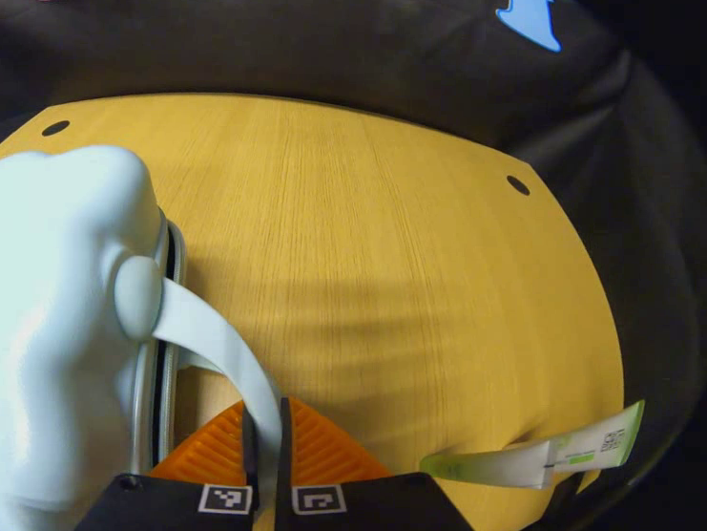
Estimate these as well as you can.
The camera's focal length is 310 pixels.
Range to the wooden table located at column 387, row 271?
294 mm

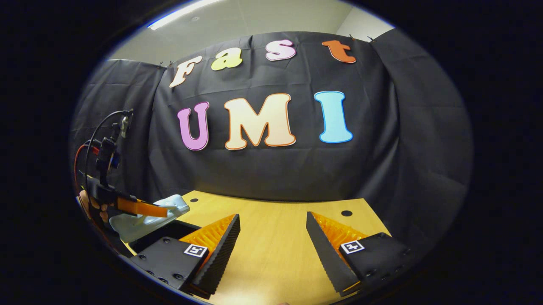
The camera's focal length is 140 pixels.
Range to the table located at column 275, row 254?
321 mm

